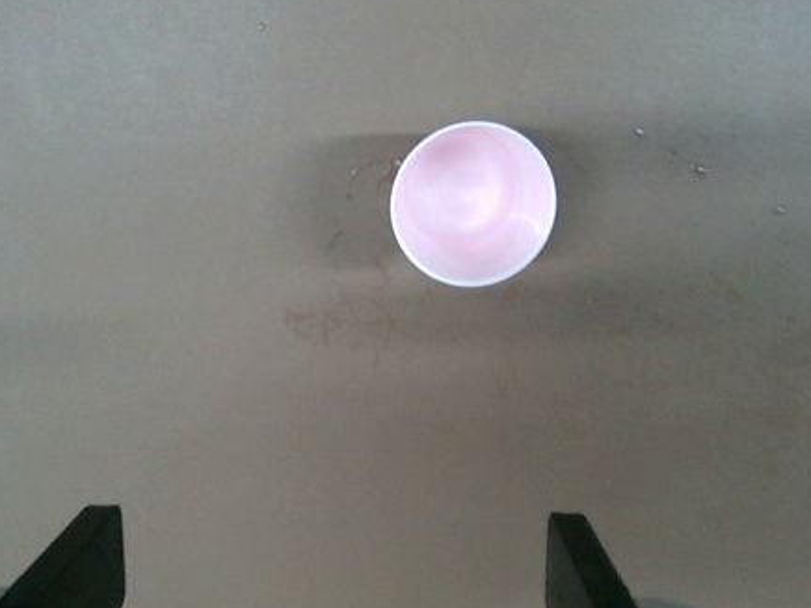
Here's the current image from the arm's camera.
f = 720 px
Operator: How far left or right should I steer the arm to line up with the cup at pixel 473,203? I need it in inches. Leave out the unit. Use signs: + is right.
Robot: +2.3
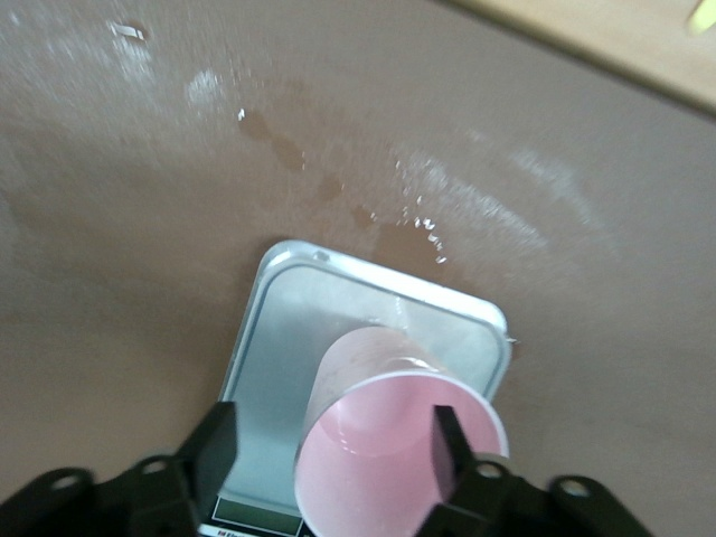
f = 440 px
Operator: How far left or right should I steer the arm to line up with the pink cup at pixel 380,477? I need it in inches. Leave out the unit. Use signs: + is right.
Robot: +0.8
